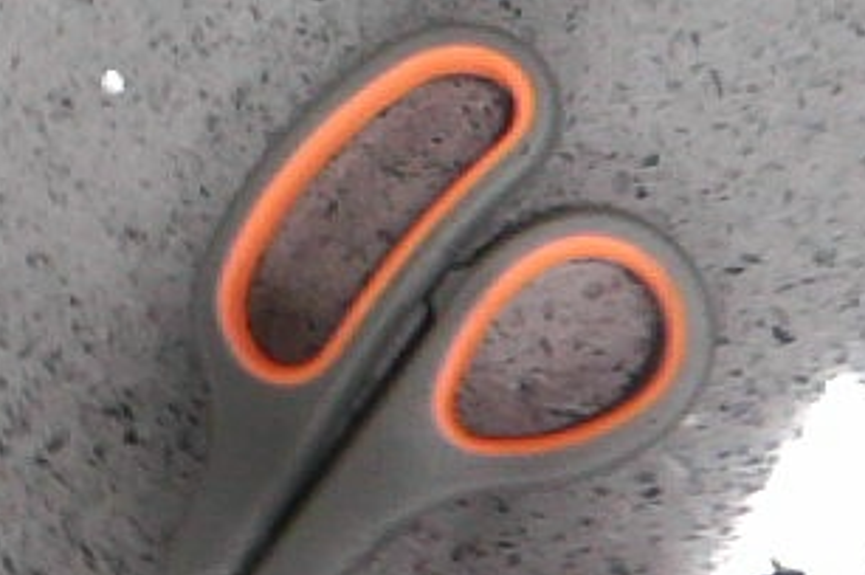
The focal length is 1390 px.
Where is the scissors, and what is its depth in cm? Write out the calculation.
Location: (342, 441)
Edge pixels: (271, 149), (468, 491)
Apparent size = sqrt((468 - 271)^2 + (491 - 149)^2) = 395 px
True size: about 6.4 cm
Distance from the camera = focal length * true size / apparent size = 1390 * 6.4 / 395 = 22.5 cm
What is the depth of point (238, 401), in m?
0.222
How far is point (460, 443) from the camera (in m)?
0.219
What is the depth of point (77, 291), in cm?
23.4
